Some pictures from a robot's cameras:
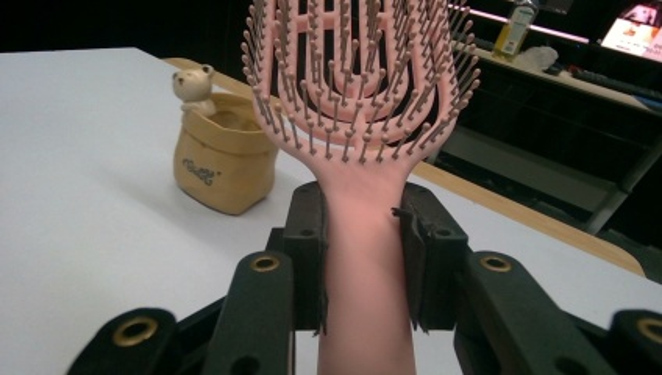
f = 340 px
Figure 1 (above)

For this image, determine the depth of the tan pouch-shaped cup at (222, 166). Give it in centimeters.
25.4 centimeters
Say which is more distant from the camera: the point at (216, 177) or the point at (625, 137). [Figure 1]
the point at (625, 137)
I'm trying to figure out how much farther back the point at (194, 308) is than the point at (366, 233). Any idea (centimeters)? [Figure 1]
11.3 centimeters
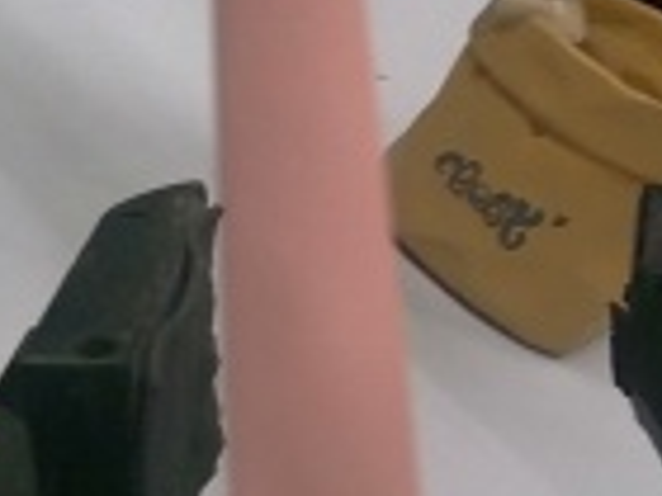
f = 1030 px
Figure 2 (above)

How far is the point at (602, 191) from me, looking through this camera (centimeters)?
24.6 centimeters
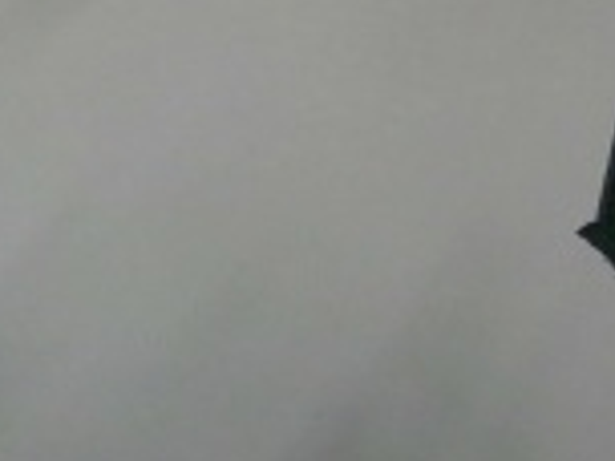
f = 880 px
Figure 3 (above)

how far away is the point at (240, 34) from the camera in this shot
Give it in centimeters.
21.6 centimeters
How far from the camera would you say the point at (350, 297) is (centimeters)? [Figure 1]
8.3 centimeters
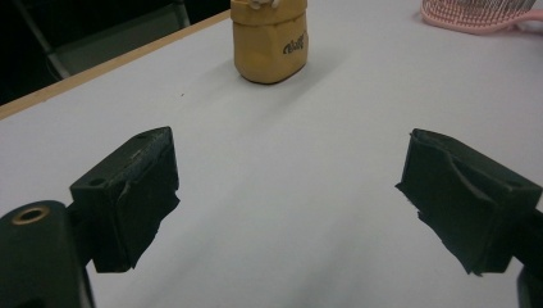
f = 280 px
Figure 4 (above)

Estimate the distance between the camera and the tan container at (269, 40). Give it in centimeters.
26.4 centimeters
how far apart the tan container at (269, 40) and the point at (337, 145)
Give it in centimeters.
12.4 centimeters
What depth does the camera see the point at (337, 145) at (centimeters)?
21.6 centimeters
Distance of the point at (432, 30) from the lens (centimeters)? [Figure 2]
43.8 centimeters
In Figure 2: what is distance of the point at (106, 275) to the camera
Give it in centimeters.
8.5 centimeters
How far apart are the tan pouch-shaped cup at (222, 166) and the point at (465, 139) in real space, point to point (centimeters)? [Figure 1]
160.8 centimeters
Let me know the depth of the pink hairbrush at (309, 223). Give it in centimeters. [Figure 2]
14.8 centimeters
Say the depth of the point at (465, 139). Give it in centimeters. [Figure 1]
166.2 centimeters
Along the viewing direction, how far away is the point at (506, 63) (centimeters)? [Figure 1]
101.5 centimeters
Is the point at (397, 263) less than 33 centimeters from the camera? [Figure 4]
yes
